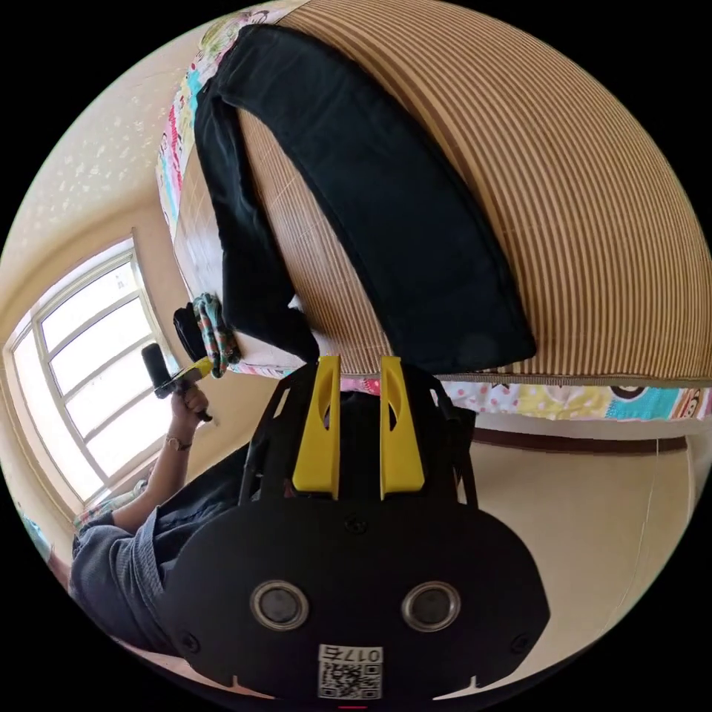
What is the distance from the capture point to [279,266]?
271mm

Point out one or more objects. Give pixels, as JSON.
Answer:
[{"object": "window", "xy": [96, 378]}, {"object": "striped bamboo mat", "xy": [593, 185]}, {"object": "black pants", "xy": [400, 222]}, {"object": "bright cartoon-print sheet", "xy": [563, 400]}]

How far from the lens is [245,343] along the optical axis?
0.580 meters

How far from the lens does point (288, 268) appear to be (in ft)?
0.894

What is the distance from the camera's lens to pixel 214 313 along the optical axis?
0.583 m

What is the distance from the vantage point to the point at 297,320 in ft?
0.964

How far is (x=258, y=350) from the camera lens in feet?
1.713
